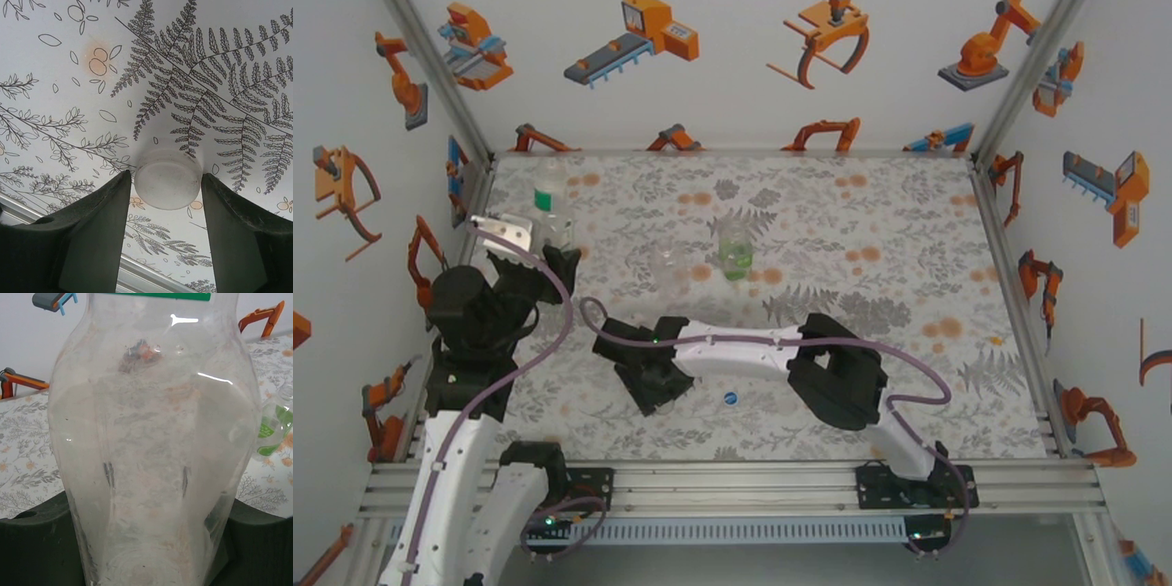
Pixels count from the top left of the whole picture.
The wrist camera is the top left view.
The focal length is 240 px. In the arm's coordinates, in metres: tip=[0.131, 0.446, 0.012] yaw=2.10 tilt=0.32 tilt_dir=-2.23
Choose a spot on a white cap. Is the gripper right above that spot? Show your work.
White cap: pixel (168, 180)
Spot straight below the gripper: (164, 176)
Error right in the image ≈ 0.004 m
Error up in the image ≈ 0.006 m
Image right, in the arm's axes = (cos(yaw), sin(yaw)) = (cos(2.10), sin(2.10)) = (-0.505, 0.863)
Image up, in the arm's axes = (-sin(yaw), cos(yaw)) = (-0.863, -0.505)
Move = error right × image right + error up × image up = 0.004 × (-0.505, 0.863) + 0.006 × (-0.863, -0.505) = (-0.007, 0.000) m
New position = tip + move = (0.131, 0.446) + (-0.007, 0.000) = (0.124, 0.446) m
Length of the move = √((-0.007)² + 0.000²) = 0.007 m
Lined up (within 0.02 m)? 0.007 < 0.02, so yes
